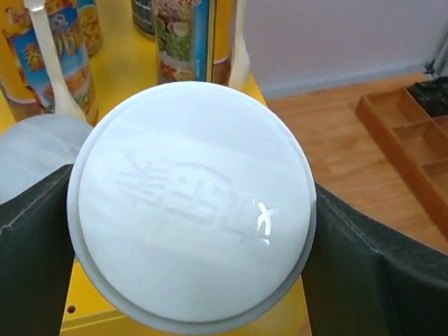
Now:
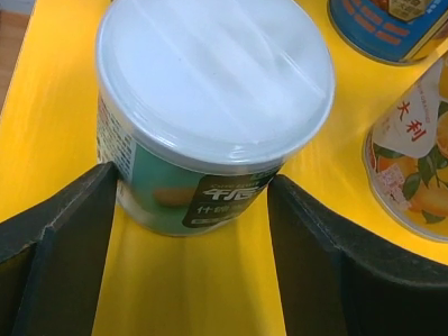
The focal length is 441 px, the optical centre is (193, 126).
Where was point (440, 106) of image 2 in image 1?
hidden
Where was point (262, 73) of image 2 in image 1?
[64, 146]
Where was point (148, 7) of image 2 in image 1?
[9, 133]
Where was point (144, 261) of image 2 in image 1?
hidden
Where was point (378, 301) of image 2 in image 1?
on the gripper
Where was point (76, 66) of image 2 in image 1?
hidden
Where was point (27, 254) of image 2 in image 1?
on the gripper
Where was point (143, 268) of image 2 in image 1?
hidden
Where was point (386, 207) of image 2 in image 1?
hidden
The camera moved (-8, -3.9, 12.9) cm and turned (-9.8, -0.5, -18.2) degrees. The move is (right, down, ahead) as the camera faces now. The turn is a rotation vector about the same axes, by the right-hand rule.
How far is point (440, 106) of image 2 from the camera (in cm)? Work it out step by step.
Same point in image 1: hidden, so can't triangulate
Depth by eye ≈ 15.1 cm
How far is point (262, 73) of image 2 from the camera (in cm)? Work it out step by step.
Same point in image 1: (64, 146)
Lens distortion: small
With the camera's turn undone = (64, 146) rotated by (9.8, 0.5, 18.2) degrees = (78, 30)
Parallax in x = 78 − 262 = -184 px
Pixels from centre = 78 − 193 = -115 px
Depth = (focal length × move right − pixels from centre × move ahead) ÷ parallax = (441 × (-8) − (-115) × 12.9) ÷ (-184) = (-3528 − (-1483.5)) ÷ (-184) = -2044.5 ÷ (-184) = 11.1 cm
